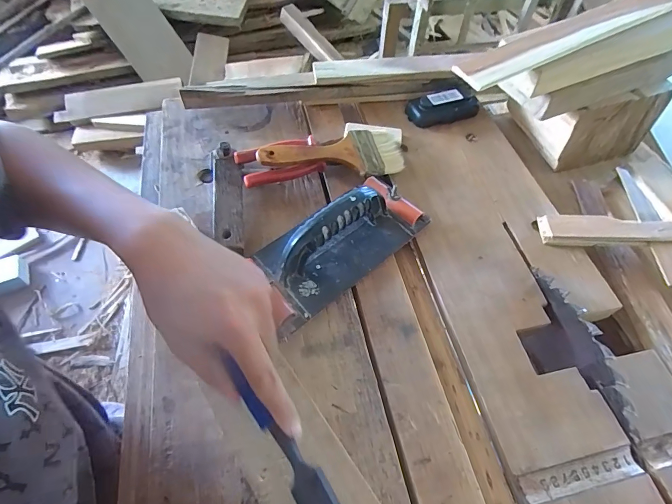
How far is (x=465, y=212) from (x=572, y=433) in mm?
257

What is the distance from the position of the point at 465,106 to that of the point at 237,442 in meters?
0.532

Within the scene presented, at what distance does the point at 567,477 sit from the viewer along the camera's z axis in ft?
1.054

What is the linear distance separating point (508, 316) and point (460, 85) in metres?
0.372

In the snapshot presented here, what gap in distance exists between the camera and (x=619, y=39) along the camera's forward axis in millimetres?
448

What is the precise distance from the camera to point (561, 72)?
433 mm

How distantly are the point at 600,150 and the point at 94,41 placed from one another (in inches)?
99.43

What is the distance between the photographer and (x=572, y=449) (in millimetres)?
326

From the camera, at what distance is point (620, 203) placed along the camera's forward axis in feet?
1.722

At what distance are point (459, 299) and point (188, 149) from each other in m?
0.410

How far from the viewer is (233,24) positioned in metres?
2.124

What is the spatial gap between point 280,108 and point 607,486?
1.887ft

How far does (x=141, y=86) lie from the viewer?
73.00 inches

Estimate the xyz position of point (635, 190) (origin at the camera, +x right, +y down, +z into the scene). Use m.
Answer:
(0.379, -0.078, 0.481)

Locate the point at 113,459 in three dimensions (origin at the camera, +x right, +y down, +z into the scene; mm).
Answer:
(-207, 194, 354)

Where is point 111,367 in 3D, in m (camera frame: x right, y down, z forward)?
(-0.738, 0.382, 1.251)

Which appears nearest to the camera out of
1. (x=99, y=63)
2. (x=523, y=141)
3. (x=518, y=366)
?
(x=518, y=366)

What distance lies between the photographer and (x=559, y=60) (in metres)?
0.423

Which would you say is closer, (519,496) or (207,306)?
(207,306)

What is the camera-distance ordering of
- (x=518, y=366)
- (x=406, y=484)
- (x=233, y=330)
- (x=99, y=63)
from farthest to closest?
(x=99, y=63)
(x=518, y=366)
(x=406, y=484)
(x=233, y=330)

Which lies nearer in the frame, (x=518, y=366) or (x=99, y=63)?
(x=518, y=366)

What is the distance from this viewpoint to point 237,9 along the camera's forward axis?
2.013 metres

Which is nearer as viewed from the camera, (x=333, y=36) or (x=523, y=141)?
(x=523, y=141)
